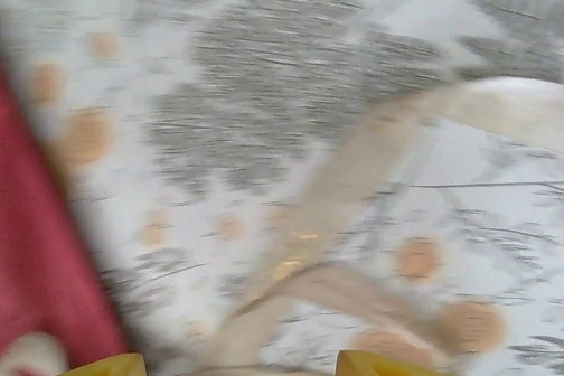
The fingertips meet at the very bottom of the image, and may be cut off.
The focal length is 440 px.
Measured along the approach axis, the fingertips are short of the cream ribbon located at (539, 113) by 9.9 cm.
The off-center distance of the cream ribbon located at (539, 113) from the gripper centerline is 11.9 cm to the right.
In the wrist view, the vertical jog that puts the tool tip in line with the cream ribbon located at (539, 113) is 3.3 cm up.
